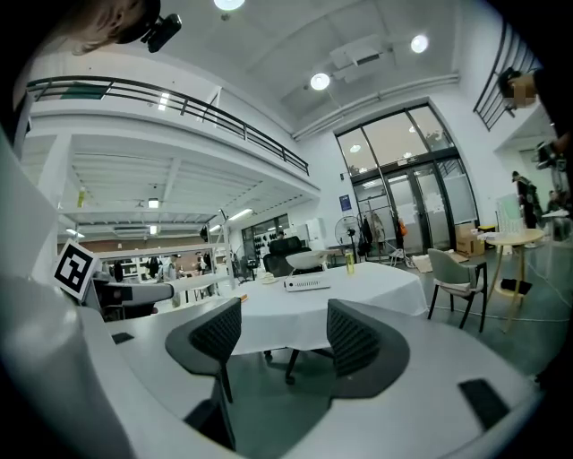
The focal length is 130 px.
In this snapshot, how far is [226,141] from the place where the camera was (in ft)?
5.577

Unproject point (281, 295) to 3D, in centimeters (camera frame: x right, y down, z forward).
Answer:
(-0.5, 35.6, 74.0)

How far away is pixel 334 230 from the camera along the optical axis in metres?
3.936

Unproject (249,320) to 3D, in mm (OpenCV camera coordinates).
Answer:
(-149, 391, 541)

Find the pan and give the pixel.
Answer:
[308, 259]

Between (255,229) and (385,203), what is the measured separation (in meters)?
5.089

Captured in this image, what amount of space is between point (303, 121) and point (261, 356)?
6.374 m

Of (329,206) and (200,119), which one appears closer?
(200,119)

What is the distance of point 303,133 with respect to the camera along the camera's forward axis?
13.515 feet

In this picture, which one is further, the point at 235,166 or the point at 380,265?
the point at 235,166

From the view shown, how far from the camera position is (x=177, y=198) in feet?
9.372

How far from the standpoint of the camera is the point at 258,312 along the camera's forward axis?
564 millimetres

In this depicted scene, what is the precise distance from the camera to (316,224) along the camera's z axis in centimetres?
394.1

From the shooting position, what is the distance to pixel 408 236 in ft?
9.474

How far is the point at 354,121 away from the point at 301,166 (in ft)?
7.737

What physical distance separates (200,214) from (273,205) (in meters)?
3.788

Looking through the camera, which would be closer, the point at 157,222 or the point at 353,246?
the point at 157,222

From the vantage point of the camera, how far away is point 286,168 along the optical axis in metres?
2.813
